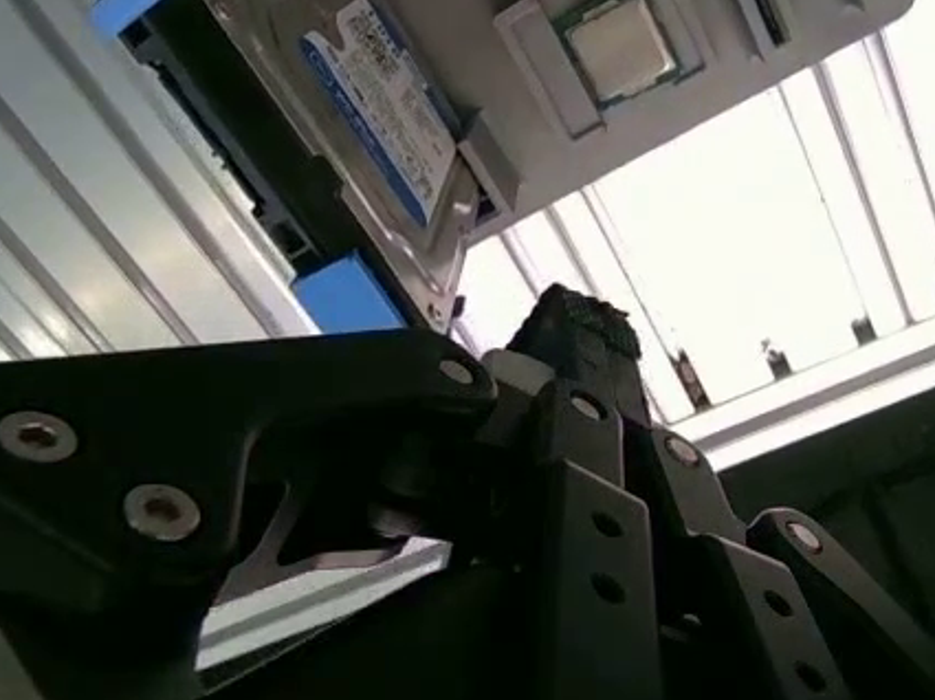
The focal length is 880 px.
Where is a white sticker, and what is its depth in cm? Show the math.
Position in the image: (372, 75)
Edge pixels: (336, 25), (443, 186)
Size in pixels = sqrt((443 - 336)**2 + (186 - 25)**2) = 193 px
Real size ~ 5.7 cm
Distance from the camera = focal length * real size / size in pixels = 880 * 5.7 / 193 = 26.0 cm
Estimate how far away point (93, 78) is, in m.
0.350
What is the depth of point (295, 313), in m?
0.404
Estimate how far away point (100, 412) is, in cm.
7.9
